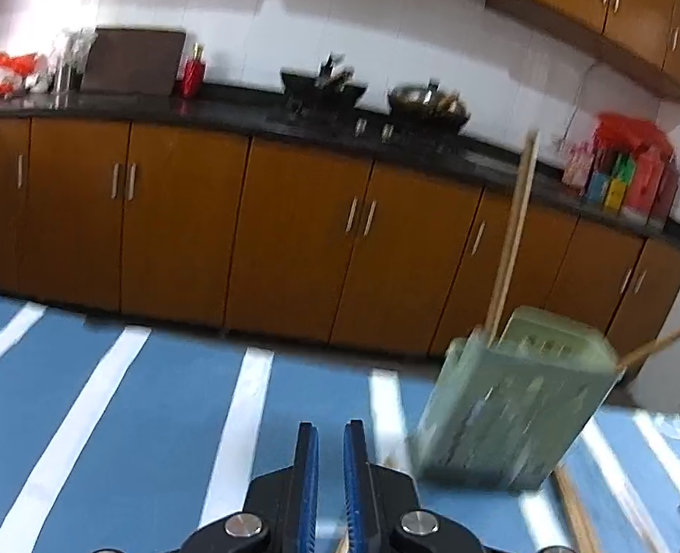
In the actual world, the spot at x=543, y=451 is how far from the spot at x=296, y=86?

The distance is about 1.41 meters.

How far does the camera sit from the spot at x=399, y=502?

I'd say 0.08 meters.

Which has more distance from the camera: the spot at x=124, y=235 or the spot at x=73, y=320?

The spot at x=124, y=235, it's more distant.

